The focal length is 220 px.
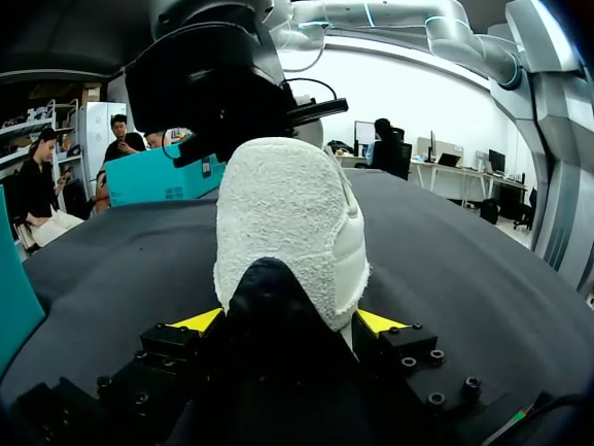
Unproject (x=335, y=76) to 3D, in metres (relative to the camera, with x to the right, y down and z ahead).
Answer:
(0.590, -2.218, 2.725)

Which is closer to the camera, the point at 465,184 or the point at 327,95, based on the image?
the point at 327,95

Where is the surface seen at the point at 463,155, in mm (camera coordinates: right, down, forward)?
(3052, -1264, 2971)

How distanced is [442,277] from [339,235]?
0.167m

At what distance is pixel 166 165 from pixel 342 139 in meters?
3.031

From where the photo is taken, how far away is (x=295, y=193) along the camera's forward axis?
0.288 feet

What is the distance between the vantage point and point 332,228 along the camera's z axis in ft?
0.288

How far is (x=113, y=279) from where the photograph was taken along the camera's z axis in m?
0.169

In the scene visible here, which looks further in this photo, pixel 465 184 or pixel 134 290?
pixel 465 184

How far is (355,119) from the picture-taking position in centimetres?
294.7

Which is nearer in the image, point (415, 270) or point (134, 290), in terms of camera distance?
point (134, 290)

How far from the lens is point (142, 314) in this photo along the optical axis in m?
0.133

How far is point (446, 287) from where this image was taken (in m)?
0.165

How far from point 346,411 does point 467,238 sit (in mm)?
312

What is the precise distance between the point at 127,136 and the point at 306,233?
269.6cm

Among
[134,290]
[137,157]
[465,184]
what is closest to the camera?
[134,290]

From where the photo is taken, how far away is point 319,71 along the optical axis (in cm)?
270.8

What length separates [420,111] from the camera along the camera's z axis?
280.1cm

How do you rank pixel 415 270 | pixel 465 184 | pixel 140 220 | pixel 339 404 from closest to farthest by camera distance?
1. pixel 339 404
2. pixel 415 270
3. pixel 140 220
4. pixel 465 184

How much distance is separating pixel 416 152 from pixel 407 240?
350.9cm

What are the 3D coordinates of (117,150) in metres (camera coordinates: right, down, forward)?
(-1.965, -0.821, 1.697)

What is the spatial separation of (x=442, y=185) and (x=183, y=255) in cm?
411.2

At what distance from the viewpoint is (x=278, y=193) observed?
0.088 m
